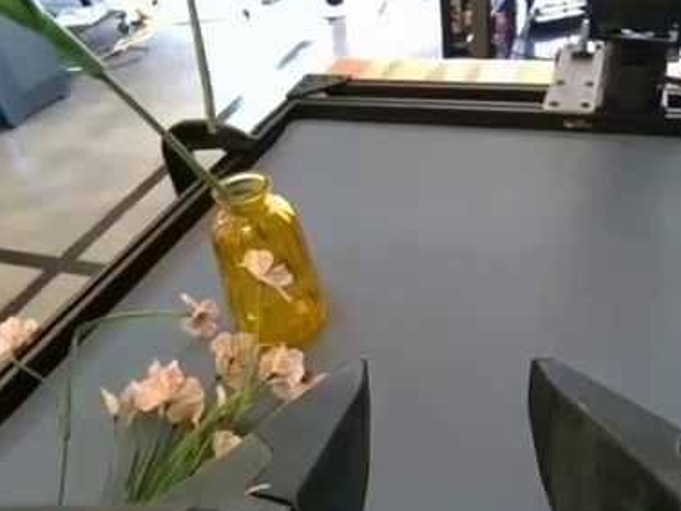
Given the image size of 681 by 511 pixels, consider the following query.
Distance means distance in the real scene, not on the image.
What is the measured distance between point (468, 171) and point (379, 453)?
1.018 ft

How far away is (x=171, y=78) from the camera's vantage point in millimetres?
3453

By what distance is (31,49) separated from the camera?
3.236 metres

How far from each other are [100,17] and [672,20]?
13.804 ft

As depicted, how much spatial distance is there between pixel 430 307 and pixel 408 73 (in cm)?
41.9

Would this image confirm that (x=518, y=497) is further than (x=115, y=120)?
No

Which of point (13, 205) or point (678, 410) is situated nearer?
point (678, 410)

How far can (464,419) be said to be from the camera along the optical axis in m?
0.330

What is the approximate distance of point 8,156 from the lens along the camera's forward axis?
2918 millimetres

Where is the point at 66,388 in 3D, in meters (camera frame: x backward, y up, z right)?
(-0.410, -0.091, -0.184)

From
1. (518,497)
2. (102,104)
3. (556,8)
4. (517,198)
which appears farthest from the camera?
(102,104)

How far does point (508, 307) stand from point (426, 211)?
138mm

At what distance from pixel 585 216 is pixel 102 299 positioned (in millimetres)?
388

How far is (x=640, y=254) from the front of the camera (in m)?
0.417

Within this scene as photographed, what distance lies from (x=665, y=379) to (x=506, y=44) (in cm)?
233.0

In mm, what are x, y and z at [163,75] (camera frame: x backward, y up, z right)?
(-3493, 1019, -990)

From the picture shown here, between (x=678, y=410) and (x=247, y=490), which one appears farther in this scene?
(x=678, y=410)

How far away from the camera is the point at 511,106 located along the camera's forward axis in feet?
1.993

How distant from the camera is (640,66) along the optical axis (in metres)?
0.525

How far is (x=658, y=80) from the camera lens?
20.79 inches

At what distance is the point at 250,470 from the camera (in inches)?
2.57

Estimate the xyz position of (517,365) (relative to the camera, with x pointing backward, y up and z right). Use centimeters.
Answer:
(-35.5, -6.9, 11.1)

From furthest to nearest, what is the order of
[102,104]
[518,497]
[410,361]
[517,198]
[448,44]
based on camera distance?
[102,104], [448,44], [517,198], [410,361], [518,497]
